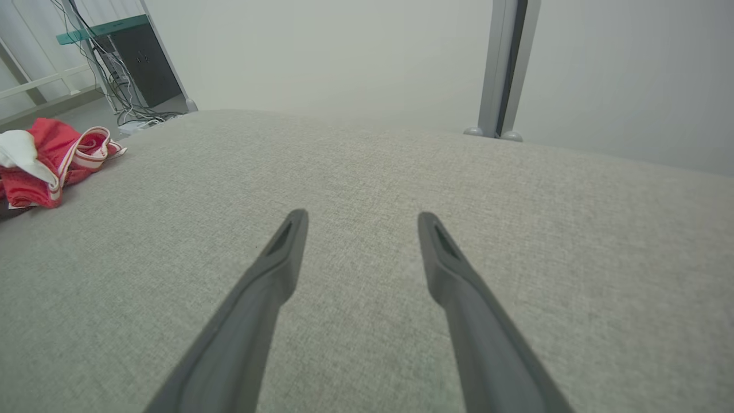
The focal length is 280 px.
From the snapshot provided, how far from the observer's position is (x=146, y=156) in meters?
0.335

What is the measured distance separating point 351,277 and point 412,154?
0.502 feet

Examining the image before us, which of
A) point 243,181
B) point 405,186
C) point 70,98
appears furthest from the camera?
point 70,98

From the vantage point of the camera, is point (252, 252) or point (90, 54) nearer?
point (252, 252)

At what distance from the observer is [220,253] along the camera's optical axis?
0.601ft

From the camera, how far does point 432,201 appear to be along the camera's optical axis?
202 mm

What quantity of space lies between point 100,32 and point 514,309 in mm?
2140

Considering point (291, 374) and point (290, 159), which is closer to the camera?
point (291, 374)

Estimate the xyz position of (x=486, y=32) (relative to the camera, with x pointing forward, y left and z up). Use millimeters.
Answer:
(455, -201, 282)

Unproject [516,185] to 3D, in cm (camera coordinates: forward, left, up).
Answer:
(20.9, -11.4, 1.4)

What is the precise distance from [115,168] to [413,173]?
0.339 m

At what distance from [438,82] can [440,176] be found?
0.386 metres

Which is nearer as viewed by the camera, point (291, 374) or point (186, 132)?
point (291, 374)

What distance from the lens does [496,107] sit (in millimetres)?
520

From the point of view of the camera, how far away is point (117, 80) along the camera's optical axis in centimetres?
164.8

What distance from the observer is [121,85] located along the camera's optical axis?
1661 millimetres

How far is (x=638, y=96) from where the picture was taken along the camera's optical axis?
39.9 cm

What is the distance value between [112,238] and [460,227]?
10.13 inches

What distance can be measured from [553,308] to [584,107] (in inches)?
18.24

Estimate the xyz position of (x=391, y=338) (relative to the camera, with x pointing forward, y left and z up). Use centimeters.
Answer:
(12.7, -1.2, -6.1)

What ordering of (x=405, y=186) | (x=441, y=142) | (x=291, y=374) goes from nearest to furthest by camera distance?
(x=291, y=374), (x=405, y=186), (x=441, y=142)

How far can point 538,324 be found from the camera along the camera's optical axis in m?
0.124

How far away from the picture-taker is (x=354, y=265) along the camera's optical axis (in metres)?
0.161
